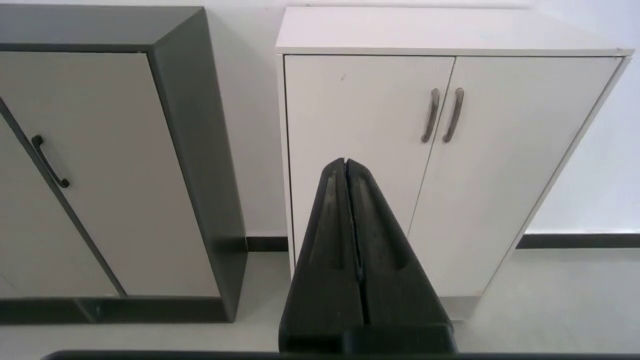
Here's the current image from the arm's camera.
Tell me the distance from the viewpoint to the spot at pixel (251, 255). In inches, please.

41.1 inches

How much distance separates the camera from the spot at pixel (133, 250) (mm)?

689 millimetres

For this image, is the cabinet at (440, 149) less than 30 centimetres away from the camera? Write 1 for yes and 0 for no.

0

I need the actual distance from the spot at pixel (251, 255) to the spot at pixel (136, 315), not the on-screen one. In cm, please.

34.1 centimetres

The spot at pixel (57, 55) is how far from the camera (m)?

0.443 metres

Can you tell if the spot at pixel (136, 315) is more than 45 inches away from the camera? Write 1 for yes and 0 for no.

0

